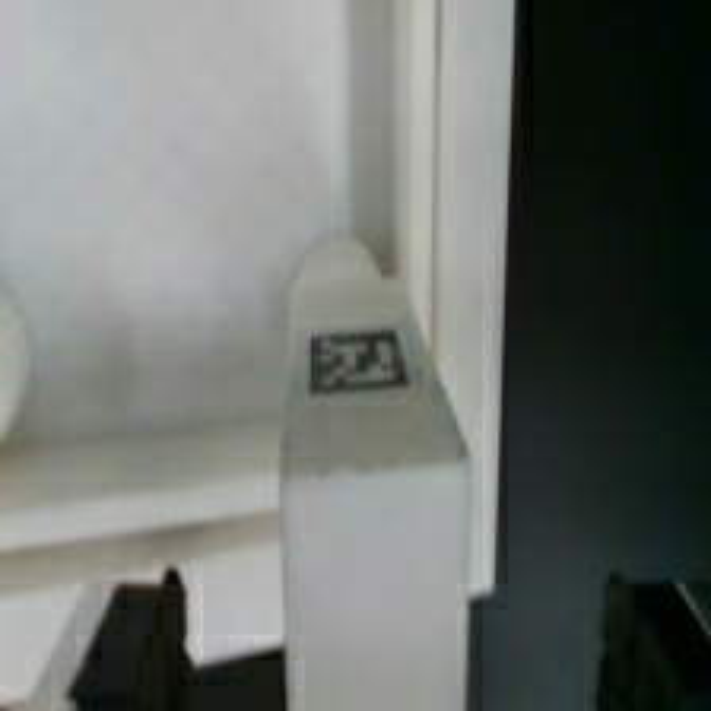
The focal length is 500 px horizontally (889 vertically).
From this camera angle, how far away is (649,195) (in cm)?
18.5

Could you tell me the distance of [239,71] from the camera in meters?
0.15

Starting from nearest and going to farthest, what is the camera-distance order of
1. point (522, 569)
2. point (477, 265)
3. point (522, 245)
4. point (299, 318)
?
point (299, 318)
point (477, 265)
point (522, 245)
point (522, 569)

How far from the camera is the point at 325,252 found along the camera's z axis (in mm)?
162

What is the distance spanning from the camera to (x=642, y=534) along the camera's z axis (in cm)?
21.1

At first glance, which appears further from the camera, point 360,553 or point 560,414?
point 560,414

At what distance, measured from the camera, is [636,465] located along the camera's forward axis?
205 millimetres

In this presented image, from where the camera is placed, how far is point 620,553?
211mm

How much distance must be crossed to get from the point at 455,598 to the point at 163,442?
0.381ft

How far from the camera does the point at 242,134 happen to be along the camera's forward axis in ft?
0.52

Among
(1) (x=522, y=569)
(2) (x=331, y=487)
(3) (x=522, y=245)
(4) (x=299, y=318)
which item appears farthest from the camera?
(1) (x=522, y=569)

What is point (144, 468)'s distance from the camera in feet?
0.51

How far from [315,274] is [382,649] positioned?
8.3 cm

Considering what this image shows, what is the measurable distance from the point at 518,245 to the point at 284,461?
126 mm

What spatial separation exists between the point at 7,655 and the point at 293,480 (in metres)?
0.12

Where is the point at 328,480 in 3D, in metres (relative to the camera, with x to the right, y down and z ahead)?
(-0.005, 0.011, 0.077)

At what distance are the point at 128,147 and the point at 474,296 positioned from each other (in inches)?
4.26

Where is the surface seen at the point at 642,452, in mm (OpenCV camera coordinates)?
(114, 23, 204)

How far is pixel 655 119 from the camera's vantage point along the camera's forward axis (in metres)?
0.18

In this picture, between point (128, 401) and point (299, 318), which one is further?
point (128, 401)

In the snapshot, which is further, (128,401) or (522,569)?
(522,569)

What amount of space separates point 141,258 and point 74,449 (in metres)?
0.04

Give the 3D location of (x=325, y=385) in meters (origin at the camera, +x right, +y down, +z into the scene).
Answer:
(-0.007, 0.004, 0.098)
